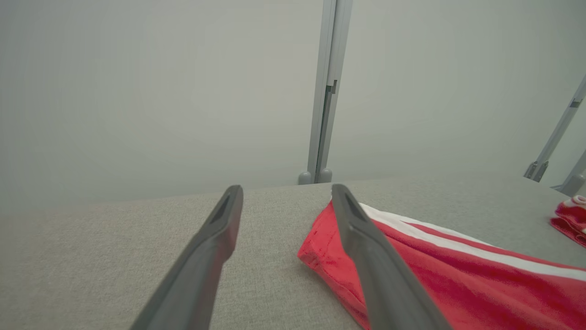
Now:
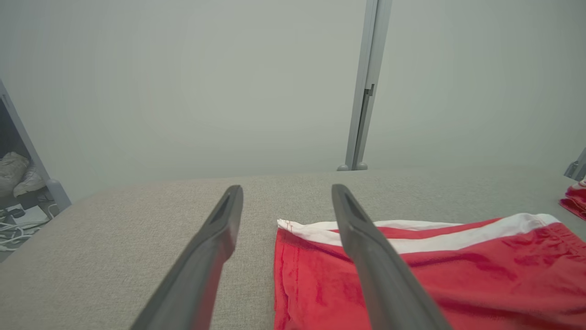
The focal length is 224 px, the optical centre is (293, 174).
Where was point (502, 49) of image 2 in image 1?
[470, 45]
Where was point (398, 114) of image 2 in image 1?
[364, 115]
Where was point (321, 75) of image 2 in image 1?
[274, 68]
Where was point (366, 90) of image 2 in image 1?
[328, 86]
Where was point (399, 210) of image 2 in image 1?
hidden
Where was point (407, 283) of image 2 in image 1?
on the gripper
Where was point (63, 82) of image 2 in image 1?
out of view
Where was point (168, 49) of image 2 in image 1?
[69, 29]
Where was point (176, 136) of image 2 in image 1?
[91, 143]
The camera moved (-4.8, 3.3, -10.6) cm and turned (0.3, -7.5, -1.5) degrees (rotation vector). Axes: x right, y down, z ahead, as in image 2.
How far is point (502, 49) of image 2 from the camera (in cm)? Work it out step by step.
In image 1: (470, 45)
Lens distortion: too large to triangulate
Depth by eye ~ 66.4 cm
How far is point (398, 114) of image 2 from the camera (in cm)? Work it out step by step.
In image 1: (364, 115)
Lens distortion: small
Corrected for the turn = (364, 115) rotated by (-0.3, 7.5, 1.5) degrees = (399, 116)
Shift in y = 116 - 114 = 2 px, too small to triangulate
Depth by eye ~ 73.4 cm
